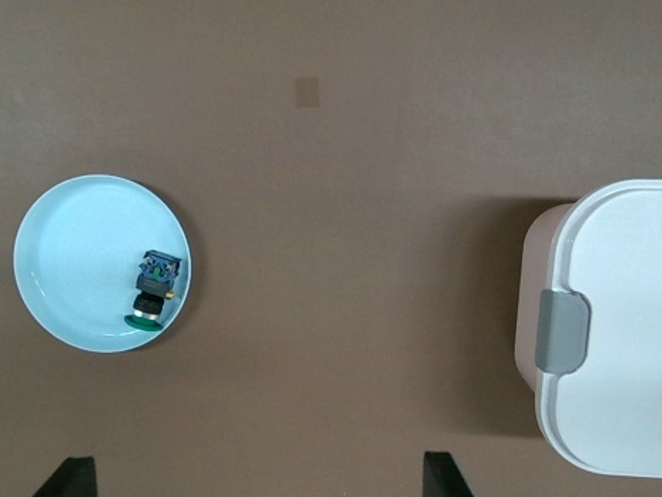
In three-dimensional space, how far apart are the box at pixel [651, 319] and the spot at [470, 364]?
About 7.8 inches
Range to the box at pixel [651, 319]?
About 17.4 inches
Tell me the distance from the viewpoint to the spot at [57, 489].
About 4.9 inches
